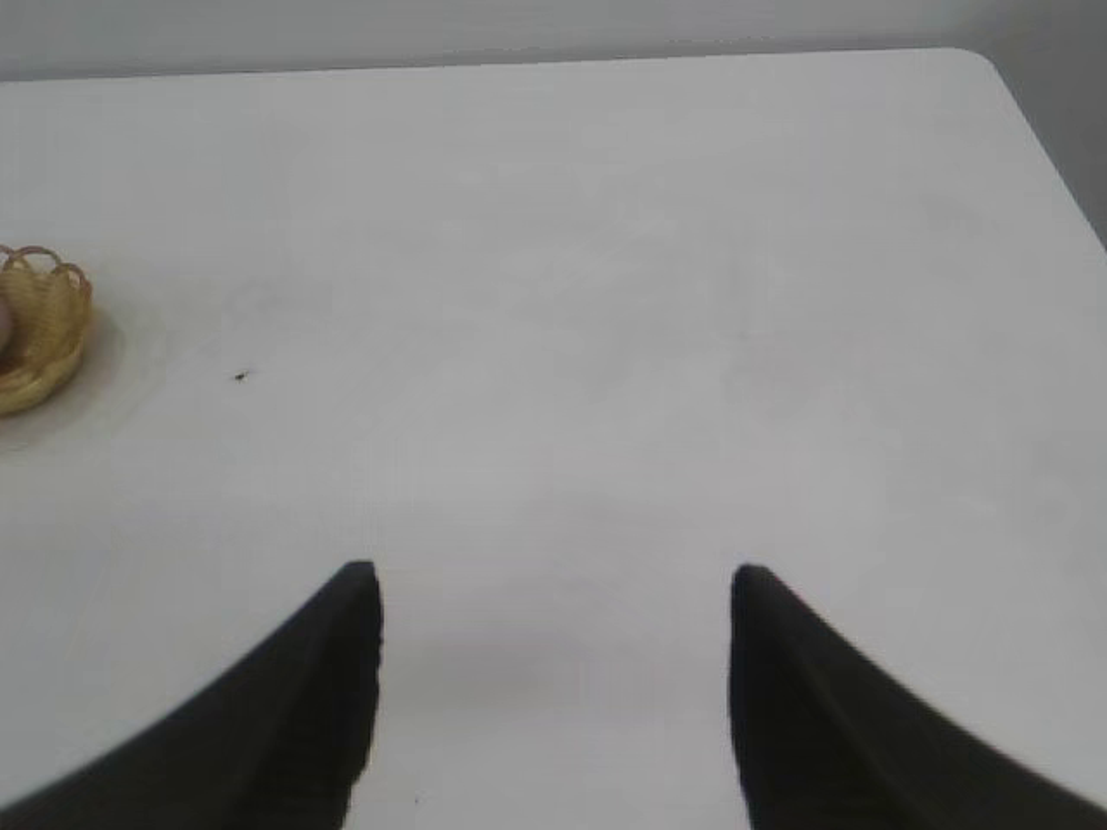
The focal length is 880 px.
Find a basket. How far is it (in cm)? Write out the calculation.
Location: (47, 301)
Edges: (12, 331), (87, 331)
Apparent size = 87 − 12 = 75 px
Real size ≈ 3.9 cm
Depth = focal length × real size / apparent size = 880 × 3.9 / 75 = 45.8 cm
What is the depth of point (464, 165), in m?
0.56
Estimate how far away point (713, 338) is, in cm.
46.0
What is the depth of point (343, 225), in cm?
52.8
